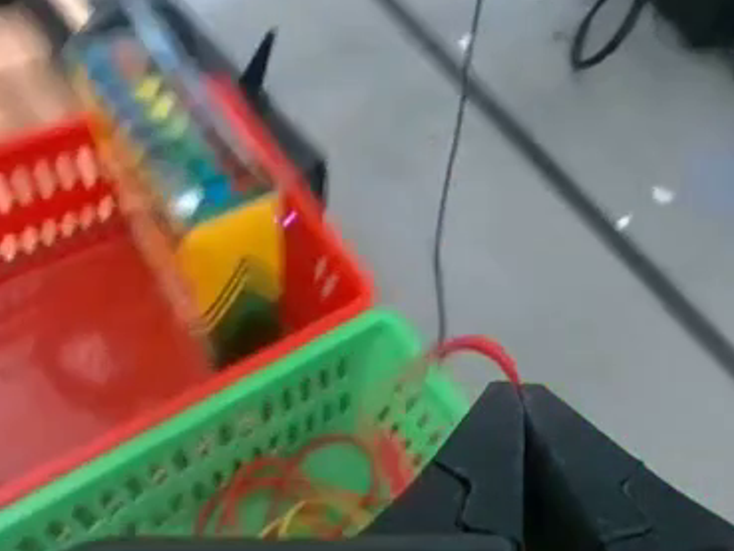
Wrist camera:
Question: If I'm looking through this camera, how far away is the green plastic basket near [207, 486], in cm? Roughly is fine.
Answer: Depth: 22 cm.

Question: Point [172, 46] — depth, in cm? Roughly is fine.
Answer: Looks like 20 cm.

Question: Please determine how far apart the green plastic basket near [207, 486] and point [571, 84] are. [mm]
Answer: About 1889 mm.

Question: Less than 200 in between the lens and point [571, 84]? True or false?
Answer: true

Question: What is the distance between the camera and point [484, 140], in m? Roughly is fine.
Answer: About 1.70 m from the camera.

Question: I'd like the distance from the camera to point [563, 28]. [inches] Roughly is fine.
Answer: I'd say 79 in.

